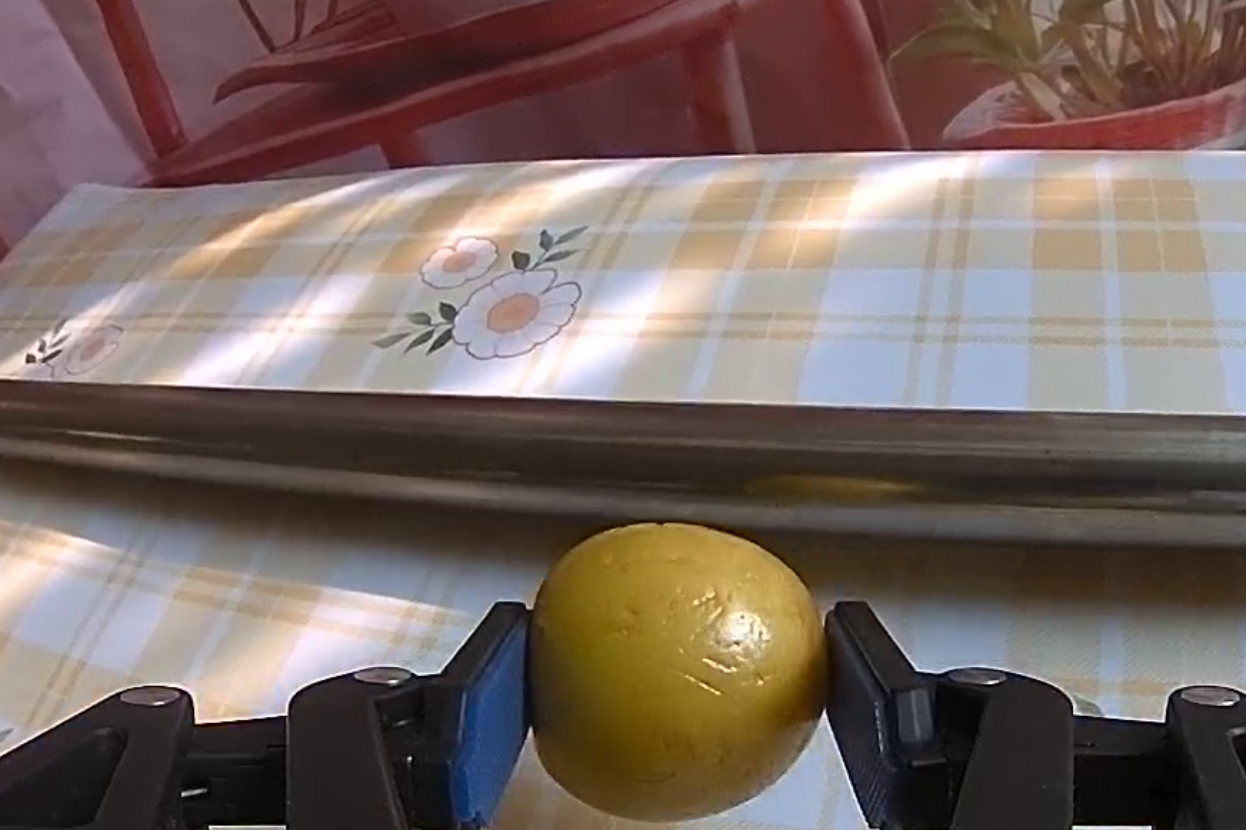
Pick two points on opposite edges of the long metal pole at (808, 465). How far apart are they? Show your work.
Actual size ~ 2.5 cm
Edge pixels: (806, 531), (810, 408)
Size in pixels = sqrt((810 - 806)**2 + (531 - 408)**2) = 123 px
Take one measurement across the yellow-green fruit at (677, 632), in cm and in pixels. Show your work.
Actual size ~ 3.9 cm
Edge pixels: (677, 525), (677, 819)
Size in pixels = 819 - 525 = 294 px
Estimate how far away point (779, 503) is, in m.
0.219
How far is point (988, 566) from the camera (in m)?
0.214
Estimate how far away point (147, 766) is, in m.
0.074
